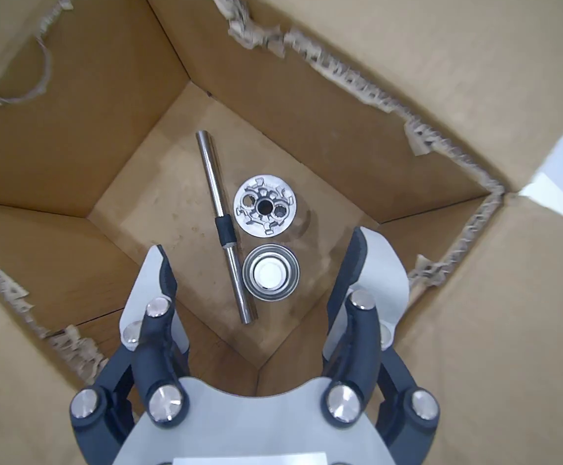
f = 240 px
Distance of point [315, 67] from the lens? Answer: 5.2 in.
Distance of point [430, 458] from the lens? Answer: 4.5 in.
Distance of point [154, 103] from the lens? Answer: 10.3 in.
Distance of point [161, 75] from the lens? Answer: 9.6 in.
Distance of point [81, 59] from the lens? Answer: 6.3 in.
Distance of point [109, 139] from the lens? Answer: 9.3 in.
